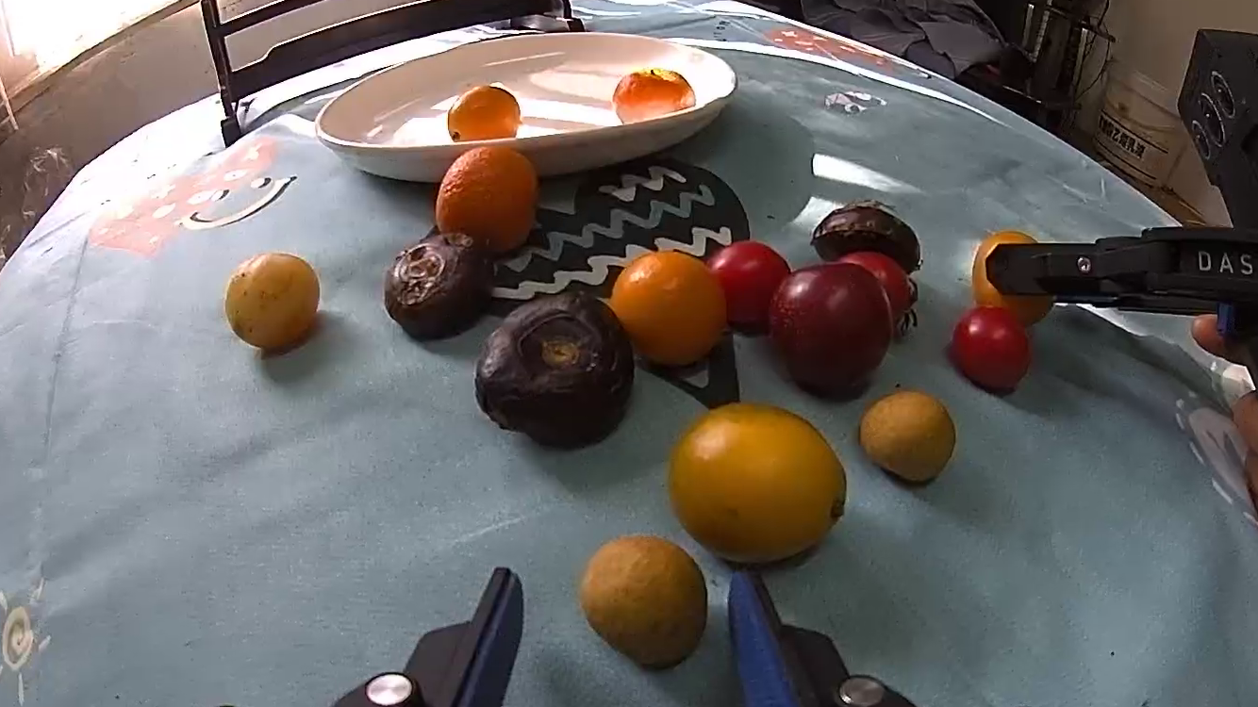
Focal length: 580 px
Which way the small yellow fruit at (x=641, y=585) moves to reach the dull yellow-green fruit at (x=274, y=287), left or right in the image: left.
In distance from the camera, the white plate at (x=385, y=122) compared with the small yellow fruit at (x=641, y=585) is farther.
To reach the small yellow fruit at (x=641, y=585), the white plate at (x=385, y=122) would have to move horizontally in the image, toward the right.
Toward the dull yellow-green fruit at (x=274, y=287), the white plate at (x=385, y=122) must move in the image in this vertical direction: down.
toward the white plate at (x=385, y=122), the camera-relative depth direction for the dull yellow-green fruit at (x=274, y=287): farther
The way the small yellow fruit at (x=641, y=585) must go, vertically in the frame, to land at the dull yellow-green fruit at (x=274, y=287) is up.
